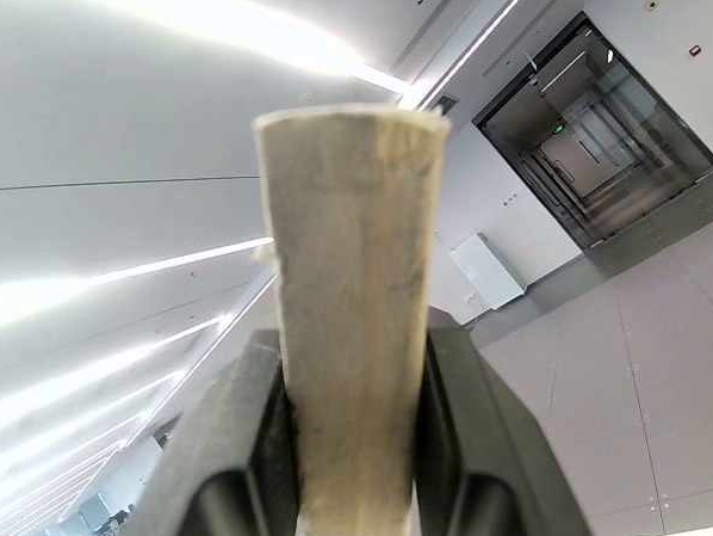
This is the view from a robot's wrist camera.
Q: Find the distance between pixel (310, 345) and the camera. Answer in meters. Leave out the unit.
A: 0.06
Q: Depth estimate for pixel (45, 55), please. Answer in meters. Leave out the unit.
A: 1.45
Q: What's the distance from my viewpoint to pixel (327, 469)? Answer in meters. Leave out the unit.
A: 0.07
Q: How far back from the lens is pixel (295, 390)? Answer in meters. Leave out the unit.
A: 0.06
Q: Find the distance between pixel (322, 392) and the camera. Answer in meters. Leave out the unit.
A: 0.06
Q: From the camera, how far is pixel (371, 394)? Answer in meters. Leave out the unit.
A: 0.06
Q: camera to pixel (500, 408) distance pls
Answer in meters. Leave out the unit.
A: 0.06
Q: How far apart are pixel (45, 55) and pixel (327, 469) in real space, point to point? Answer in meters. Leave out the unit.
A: 2.03
